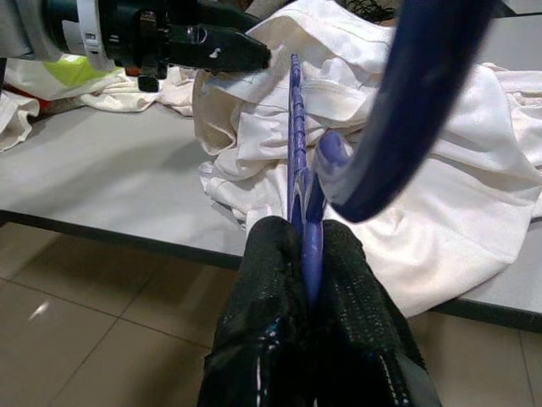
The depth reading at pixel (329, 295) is 6.4 cm.
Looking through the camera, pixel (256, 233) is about 8.0 cm away.
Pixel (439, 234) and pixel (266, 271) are 17.9 cm apart.
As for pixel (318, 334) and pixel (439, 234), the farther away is pixel (439, 234).
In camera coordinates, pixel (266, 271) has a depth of 6.6 cm.
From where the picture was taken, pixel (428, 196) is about 22.9 cm away.
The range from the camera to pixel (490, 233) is 21.1 cm.
